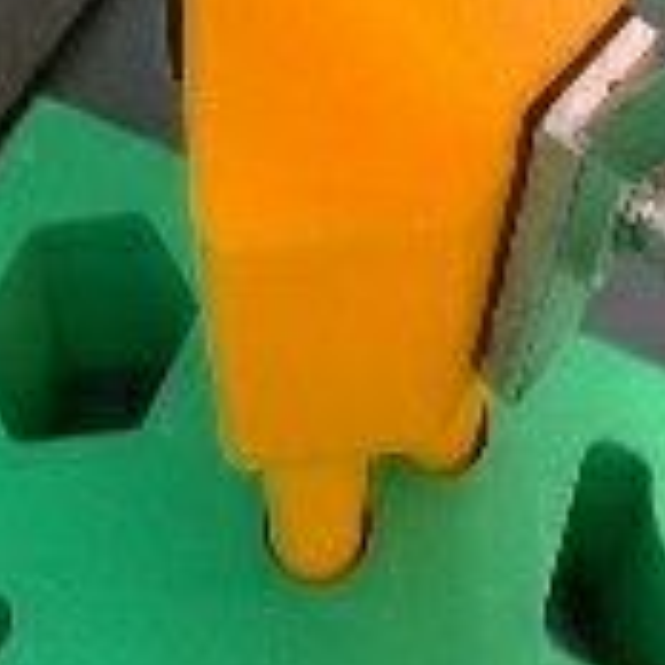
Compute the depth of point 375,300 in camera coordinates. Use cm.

About 11.9 centimeters.

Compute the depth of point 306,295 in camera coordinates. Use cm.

About 11.6 centimeters.

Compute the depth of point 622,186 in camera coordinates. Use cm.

About 10.8 centimeters.

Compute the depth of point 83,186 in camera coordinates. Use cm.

About 22.4 centimeters.

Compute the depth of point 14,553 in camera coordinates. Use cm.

About 17.9 centimeters.

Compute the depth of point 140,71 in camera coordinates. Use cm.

About 31.6 centimeters.

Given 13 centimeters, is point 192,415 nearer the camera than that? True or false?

False.

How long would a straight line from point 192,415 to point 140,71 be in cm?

15.3 centimeters or so.

